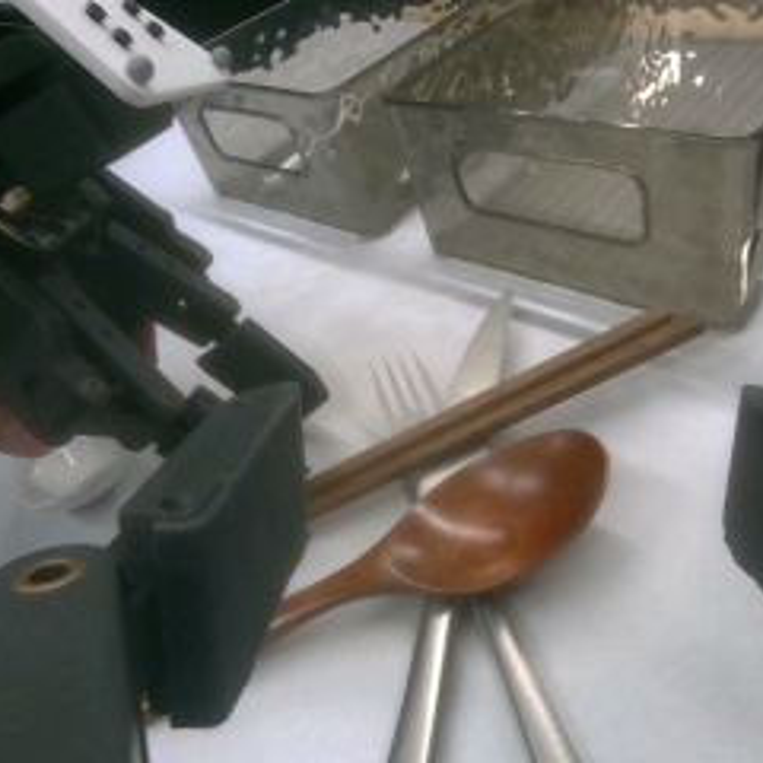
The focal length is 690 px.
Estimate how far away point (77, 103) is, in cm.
16.6
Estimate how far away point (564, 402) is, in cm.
24.5
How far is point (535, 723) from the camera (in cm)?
16.6
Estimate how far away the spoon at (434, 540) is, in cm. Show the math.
Physical size: about 2.6 cm
Edge pixels: (416, 507), (462, 591)
Apparent size = sqrt((462 - 416)^2 + (591 - 507)^2) = 96 px
Distance = focal length * physical size / apparent size = 690 * 2.6 / 96 = 18.7 cm
